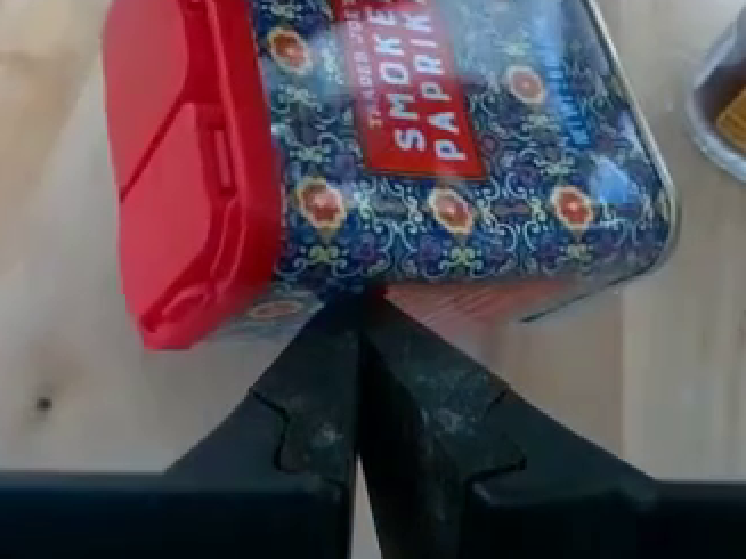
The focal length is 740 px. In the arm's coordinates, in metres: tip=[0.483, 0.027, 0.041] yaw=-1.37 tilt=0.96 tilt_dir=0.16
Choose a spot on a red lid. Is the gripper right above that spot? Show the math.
Red lid: pixel (192, 126)
Spot straight below the gripper: (344, 328)
Error right in the picture ≈ -0.022 m
Error up in the picture ≈ 0.021 m
Picture right, in the arm's axes = (cos(yaw), sin(yaw)) = (cos(-1.37), sin(-1.37)) = (0.199, -0.980)
Picture up, in the arm's axes = (-sin(yaw), cos(yaw)) = (0.980, 0.199)
Move = error right * picture right + error up * picture up = -0.022 * (0.199, -0.980) + 0.021 * (0.980, 0.199) = (0.016, 0.026) m
New position = tip + move = (0.483, 0.027) + (0.016, 0.026) = (0.499, 0.053) m
Distance to move = sqrt(0.016^2 + 0.026^2) = 0.031 m
Lined up (within 0.02 m)? 0.031 >= 0.02, so no
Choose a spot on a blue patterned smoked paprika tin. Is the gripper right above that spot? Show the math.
Blue patterned smoked paprika tin: pixel (457, 126)
Spot straight below the gripper: (344, 328)
Error right in the picture ≈ 0.016 m
Error up in the picture ≈ 0.025 m
Picture right, in the arm's axes = (cos(yaw), sin(yaw)) = (cos(-1.37), sin(-1.37)) = (0.199, -0.980)
Picture up, in the arm's axes = (-sin(yaw), cos(yaw)) = (0.980, 0.199)
Move = error right * picture right + error up * picture up = 0.016 * (0.199, -0.980) + 0.025 * (0.980, 0.199) = (0.028, -0.011) m
New position = tip + move = (0.483, 0.027) + (0.028, -0.011) = (0.511, 0.016) m
Distance to move = sqrt(0.028^2 + (-0.011)^2) = 0.030 m
Lined up (within 0.02 m)? 0.030 >= 0.02, so no
